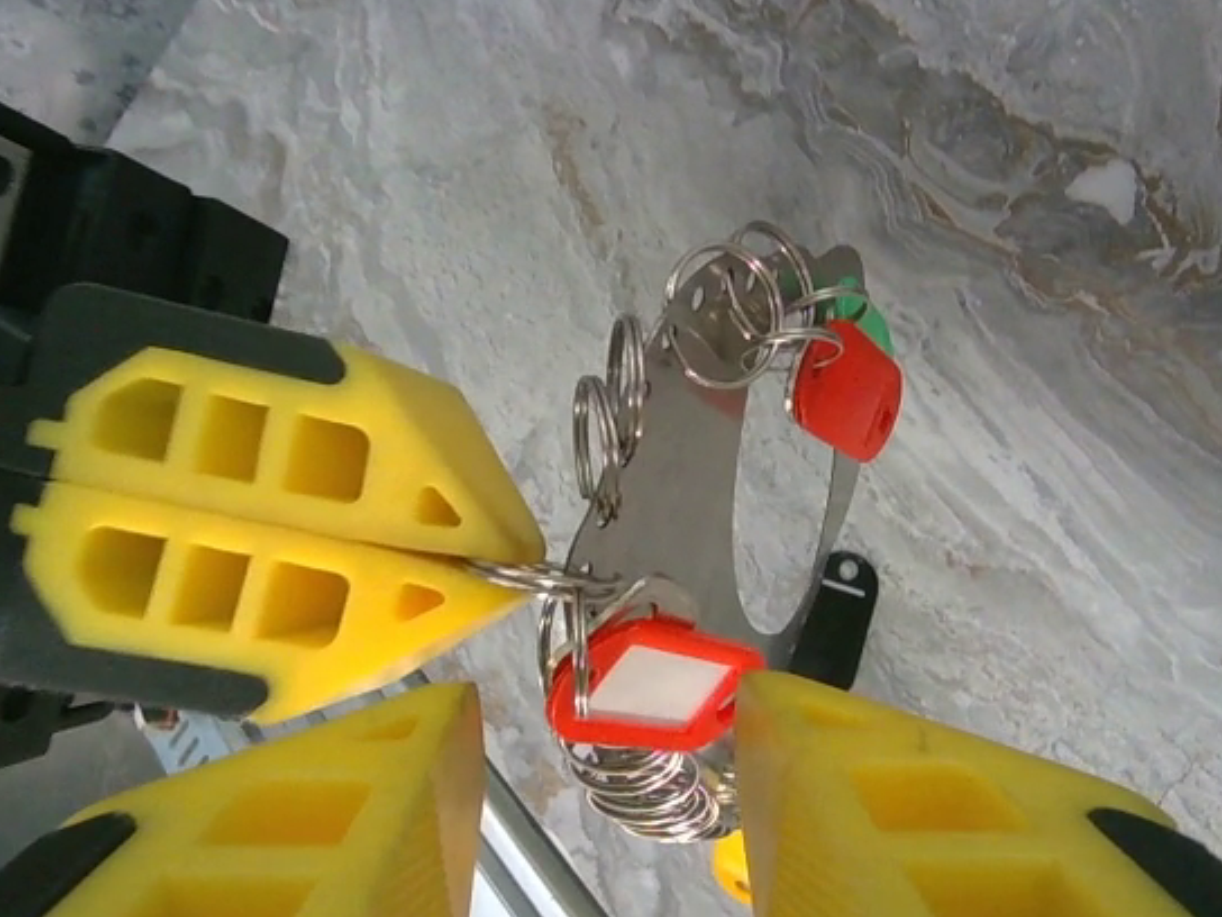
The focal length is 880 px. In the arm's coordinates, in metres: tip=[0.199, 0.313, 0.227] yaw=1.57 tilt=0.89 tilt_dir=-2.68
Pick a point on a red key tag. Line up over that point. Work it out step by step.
Red key tag: at (666, 677)
Going straight down, the gripper lands at: (936, 689)
Gap right in the picture ≈ -0.012 m
Gap up in the picture ≈ 0.004 m
Picture right, in the arm's axes = (cos(yaw), sin(yaw)) = (cos(1.57), sin(1.57)) = (0.001, 1.000)
Picture up, in the arm's axes = (-sin(yaw), cos(yaw)) = (-1.000, 0.001)
Move = gap right × picture right + gap up × picture up = -0.012 × (0.001, 1.000) + 0.004 × (-1.000, 0.001) = (-0.004, -0.012) m
Target = tip + move = (0.199, 0.313) + (-0.004, -0.012) = (0.195, 0.301) m
Distance to move = √((-0.004)² + (-0.012)²) = 0.013 m
Lined up before the move (within 0.02 m)? 0.013 < 0.02, so yes
